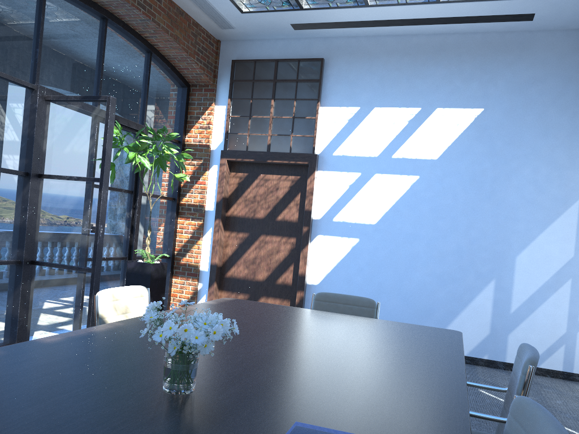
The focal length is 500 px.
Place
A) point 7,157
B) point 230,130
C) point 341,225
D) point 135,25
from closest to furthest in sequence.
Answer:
1. point 7,157
2. point 135,25
3. point 341,225
4. point 230,130

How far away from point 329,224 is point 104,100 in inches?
126

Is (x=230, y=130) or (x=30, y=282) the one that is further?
(x=230, y=130)

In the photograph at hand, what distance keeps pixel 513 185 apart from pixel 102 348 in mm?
5217

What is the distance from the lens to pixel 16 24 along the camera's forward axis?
4.49 m

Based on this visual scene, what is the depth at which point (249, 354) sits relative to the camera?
229cm

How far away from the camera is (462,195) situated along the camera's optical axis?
609 cm

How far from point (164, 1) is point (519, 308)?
5.48 meters

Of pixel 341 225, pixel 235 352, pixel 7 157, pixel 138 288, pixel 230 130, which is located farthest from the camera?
pixel 230 130

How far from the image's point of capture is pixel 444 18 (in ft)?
21.1

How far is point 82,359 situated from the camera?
1.97 meters

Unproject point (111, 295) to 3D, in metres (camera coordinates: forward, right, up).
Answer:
(3.12, -1.11, -0.36)

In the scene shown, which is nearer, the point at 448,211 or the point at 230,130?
the point at 448,211

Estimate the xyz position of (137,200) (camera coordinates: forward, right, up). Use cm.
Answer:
(630, -191, 45)

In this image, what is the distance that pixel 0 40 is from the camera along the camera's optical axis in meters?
4.36

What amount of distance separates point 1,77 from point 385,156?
426 centimetres

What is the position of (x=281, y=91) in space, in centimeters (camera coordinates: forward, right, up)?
(680, -10, 198)

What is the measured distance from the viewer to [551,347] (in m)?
5.75

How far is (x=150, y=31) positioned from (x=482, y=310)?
5.16 meters

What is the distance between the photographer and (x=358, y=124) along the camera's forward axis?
650cm

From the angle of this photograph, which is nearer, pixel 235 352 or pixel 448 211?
pixel 235 352

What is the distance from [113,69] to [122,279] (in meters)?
2.52

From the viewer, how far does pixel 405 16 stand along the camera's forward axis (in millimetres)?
5808
